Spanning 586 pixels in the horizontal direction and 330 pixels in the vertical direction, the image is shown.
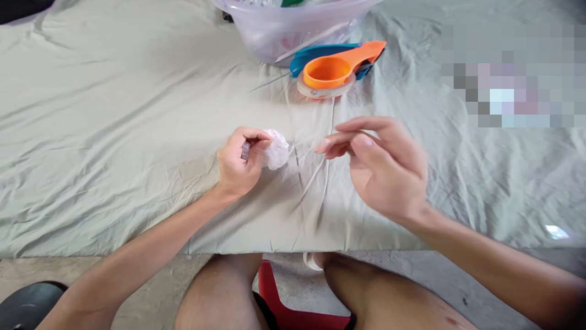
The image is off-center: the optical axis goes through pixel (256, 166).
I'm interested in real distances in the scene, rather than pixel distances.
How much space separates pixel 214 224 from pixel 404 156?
10.63 inches

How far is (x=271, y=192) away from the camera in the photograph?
25.0 cm

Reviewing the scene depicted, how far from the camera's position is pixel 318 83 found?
0.25m

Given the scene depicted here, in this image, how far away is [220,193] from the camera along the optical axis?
205mm

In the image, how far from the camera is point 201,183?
0.27 meters

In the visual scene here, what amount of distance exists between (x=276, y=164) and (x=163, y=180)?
22.5cm

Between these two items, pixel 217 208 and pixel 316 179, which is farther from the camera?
pixel 316 179

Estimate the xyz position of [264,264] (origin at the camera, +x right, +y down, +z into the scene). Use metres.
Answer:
(0.033, 0.561, 0.621)

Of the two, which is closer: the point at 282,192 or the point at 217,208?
the point at 217,208

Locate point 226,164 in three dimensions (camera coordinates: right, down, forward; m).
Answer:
(-0.038, -0.002, 0.182)

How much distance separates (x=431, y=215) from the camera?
0.14 metres

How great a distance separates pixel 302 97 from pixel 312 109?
45mm

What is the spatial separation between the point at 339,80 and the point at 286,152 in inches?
7.64

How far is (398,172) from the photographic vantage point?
0.12m

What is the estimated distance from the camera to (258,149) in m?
0.19

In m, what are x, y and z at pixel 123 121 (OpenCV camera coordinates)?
(-0.298, -0.132, 0.323)

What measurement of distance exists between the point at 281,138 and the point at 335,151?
86mm

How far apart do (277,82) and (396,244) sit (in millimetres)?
442

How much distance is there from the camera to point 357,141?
13.1cm

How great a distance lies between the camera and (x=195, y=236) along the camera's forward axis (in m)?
0.24
